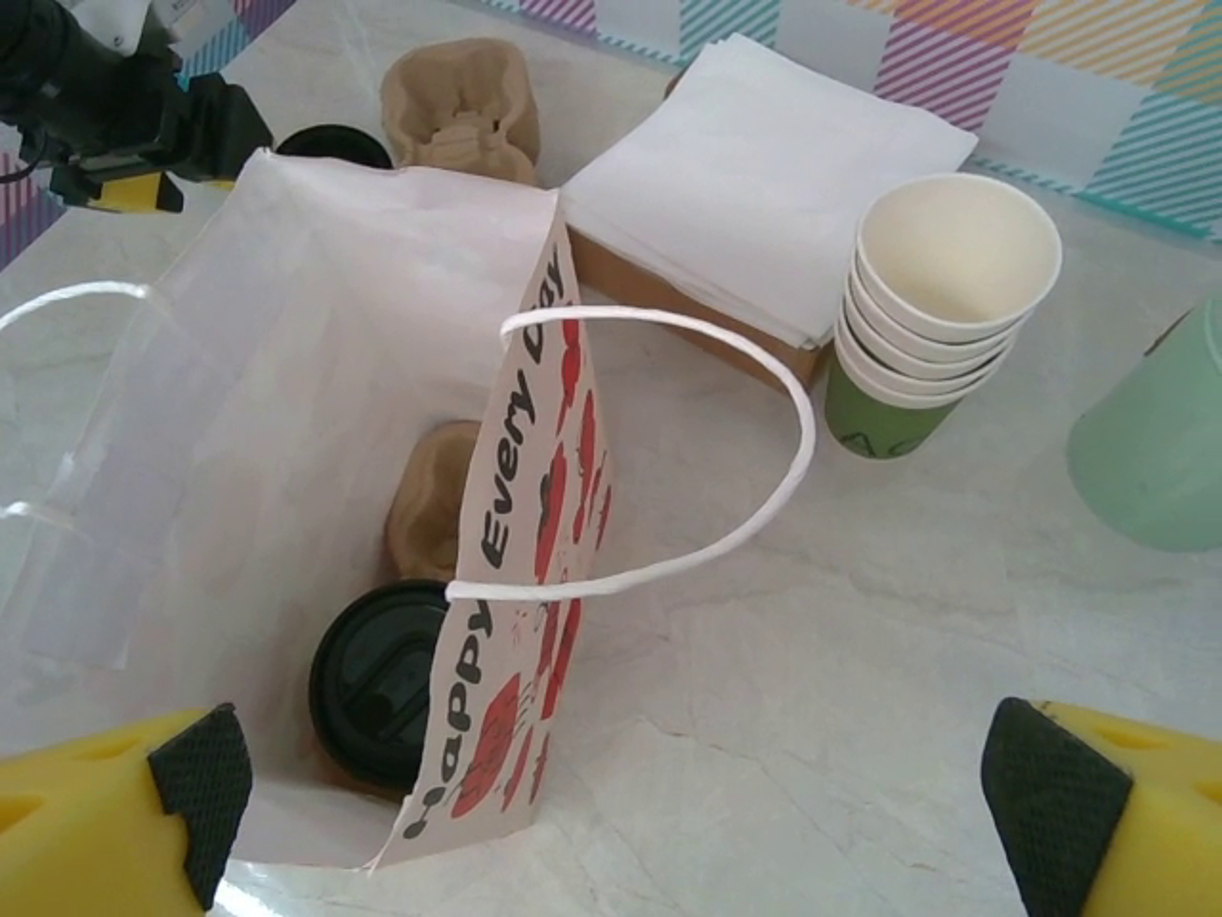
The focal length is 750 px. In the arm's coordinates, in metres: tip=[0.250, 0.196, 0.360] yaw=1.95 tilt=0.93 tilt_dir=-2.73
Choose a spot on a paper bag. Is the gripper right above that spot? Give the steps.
Paper bag: pixel (287, 344)
Spot straight below the gripper: (647, 820)
Gap right in the picture ≈ -0.141 m
Gap up in the picture ≈ 0.173 m
Picture right, in the arm's axes = (cos(yaw), sin(yaw)) = (cos(1.95), sin(1.95)) = (-0.370, 0.929)
Picture up, in the arm's axes = (-sin(yaw), cos(yaw)) = (-0.929, -0.370)
Move = gap right × picture right + gap up × picture up = -0.141 × (-0.370, 0.929) + 0.173 × (-0.929, -0.370) = (-0.109, -0.195) m
Target = tip + move = (0.250, 0.196) + (-0.109, -0.195) = (0.141, 0.001) m
Distance to move = √((-0.109)² + (-0.195)²) = 0.223 m
Lined up (within 0.02 m)? 0.223 ≥ 0.02, so no
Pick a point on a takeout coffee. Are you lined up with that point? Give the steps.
Takeout coffee: pixel (392, 679)
Spot straight below the gripper: (647, 820)
Gap right in the picture ≈ -0.107 m
Gap up in the picture ≈ 0.053 m
Picture right, in the arm's axes = (cos(yaw), sin(yaw)) = (cos(1.95), sin(1.95)) = (-0.370, 0.929)
Picture up, in the arm's axes = (-sin(yaw), cos(yaw)) = (-0.929, -0.370)
Move = gap right × picture right + gap up × picture up = -0.107 × (-0.370, 0.929) + 0.053 × (-0.929, -0.370) = (-0.010, -0.119) m
Target = tip + move = (0.250, 0.196) + (-0.010, -0.119) = (0.240, 0.077) m
Distance to move = √((-0.010)² + (-0.119)²) = 0.119 m
Lined up (within 0.02 m)? 0.119 ≥ 0.02, so no
